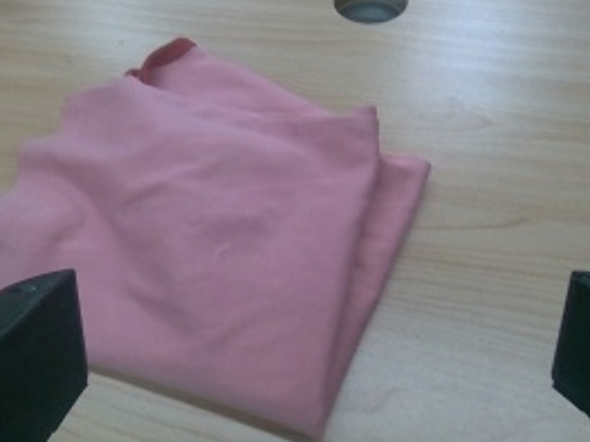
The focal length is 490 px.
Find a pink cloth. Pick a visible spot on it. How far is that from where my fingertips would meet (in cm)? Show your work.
Where the fingertips would meet: pixel (315, 281), depth: about 11.2 cm
Pink cloth: pixel (216, 198), depth: about 22.5 cm
Ahead = object depth - fingertip depth = 22.5 - 11.2 = 11.3 cm
Right of the fingertips: about -3.7 cm
Down from the fingertips: about -3.2 cm
Straight-line distance = sqrt(ahead^2 + right^2 + down^2) = sqrt(11.3^2 + (-3.7)^2 + (-3.2)^2) = 12.3 cm
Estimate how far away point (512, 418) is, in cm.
19.6
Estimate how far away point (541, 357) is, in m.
0.206
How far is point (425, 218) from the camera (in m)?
0.244
